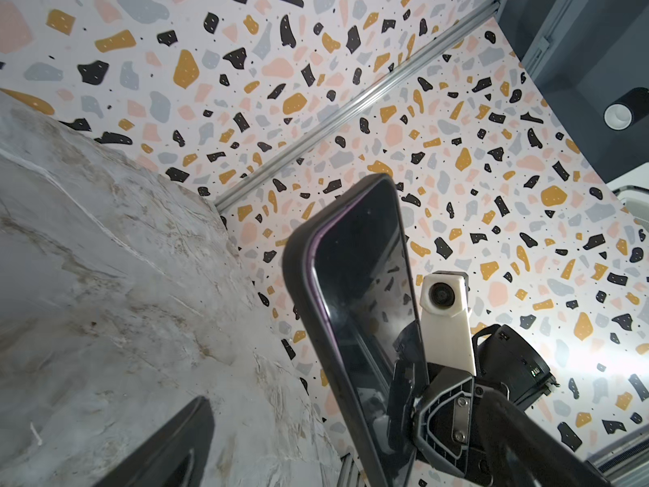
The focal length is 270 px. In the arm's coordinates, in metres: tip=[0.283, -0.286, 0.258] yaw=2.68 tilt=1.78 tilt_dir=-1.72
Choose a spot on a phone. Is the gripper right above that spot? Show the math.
Phone: pixel (361, 261)
Spot straight below the gripper: below the picture
Gap right in the picture ≈ -0.035 m
Gap up in the picture ≈ 0.017 m
Picture right, in the arm's axes = (cos(yaw), sin(yaw)) = (cos(2.68), sin(2.68)) = (-0.895, 0.445)
Picture up, in the arm's axes = (-sin(yaw), cos(yaw)) = (-0.445, -0.895)
Move = gap right · picture right + gap up · picture up = -0.035 · (-0.895, 0.445) + 0.017 · (-0.445, -0.895) = (0.024, -0.031) m
New position = tip + move = (0.283, -0.286) + (0.024, -0.031) = (0.307, -0.317) m
Length of the move = √(0.024² + (-0.031)²) = 0.039 m
Lined up (within 0.02 m)? 0.039 ≥ 0.02, so no
